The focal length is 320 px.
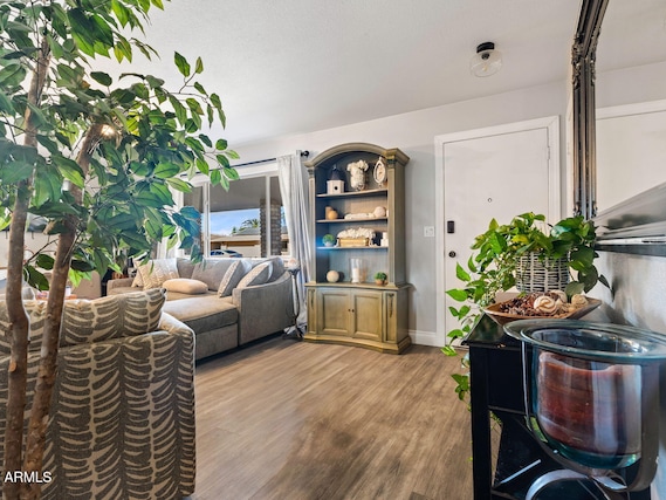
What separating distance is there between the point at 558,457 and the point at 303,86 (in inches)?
120

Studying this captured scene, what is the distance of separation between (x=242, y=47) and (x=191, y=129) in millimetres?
1958

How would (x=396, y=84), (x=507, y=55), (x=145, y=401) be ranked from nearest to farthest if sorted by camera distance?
(x=145, y=401) < (x=507, y=55) < (x=396, y=84)

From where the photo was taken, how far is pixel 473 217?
10.2ft

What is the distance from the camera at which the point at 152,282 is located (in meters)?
4.08

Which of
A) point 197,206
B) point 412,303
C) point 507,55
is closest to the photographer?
point 507,55

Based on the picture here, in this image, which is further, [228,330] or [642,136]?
[228,330]

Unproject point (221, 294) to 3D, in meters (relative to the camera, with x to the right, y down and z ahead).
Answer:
(-1.24, 0.50, 3.57)

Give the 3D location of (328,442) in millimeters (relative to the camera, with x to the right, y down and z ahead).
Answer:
(-23, 1017, 1672)

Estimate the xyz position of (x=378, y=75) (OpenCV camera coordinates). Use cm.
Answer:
(39, -150, 269)

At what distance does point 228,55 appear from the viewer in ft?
7.92

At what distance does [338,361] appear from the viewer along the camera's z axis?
9.37 ft

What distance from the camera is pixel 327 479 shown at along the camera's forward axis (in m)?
1.41

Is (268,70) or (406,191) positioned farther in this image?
(406,191)

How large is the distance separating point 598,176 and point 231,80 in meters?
2.76

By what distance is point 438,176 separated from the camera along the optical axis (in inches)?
129

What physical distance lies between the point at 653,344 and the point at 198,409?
7.34ft

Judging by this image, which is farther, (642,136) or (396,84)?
(396,84)

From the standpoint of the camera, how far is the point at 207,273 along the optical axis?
4.30 m

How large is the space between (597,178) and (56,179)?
5.15 ft

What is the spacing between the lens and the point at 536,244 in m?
0.93

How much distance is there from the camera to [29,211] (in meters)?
0.56

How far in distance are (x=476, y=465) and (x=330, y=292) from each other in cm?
271
